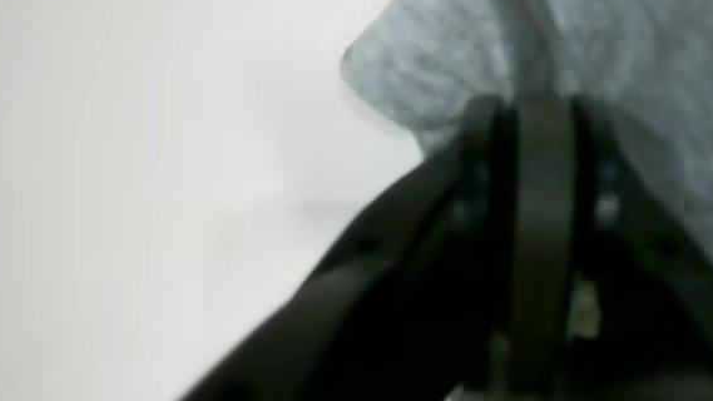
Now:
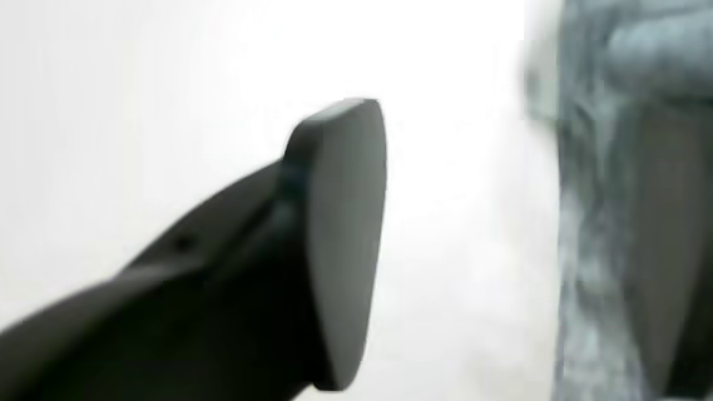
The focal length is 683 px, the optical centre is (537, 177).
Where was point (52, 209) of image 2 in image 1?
out of view
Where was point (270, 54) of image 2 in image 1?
out of view
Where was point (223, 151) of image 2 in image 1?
out of view
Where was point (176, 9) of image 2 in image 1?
out of view
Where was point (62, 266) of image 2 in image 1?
out of view
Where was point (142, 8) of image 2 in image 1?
out of view
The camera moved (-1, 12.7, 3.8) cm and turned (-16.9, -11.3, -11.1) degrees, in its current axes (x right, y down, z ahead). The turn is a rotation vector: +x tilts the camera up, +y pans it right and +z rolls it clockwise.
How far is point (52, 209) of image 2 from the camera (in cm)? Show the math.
Same point in image 1: out of view, so can't triangulate
Depth by eye ≈ 20.7 cm
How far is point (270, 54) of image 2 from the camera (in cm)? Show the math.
Same point in image 1: out of view, so can't triangulate
Depth by eye ≈ 16.6 cm
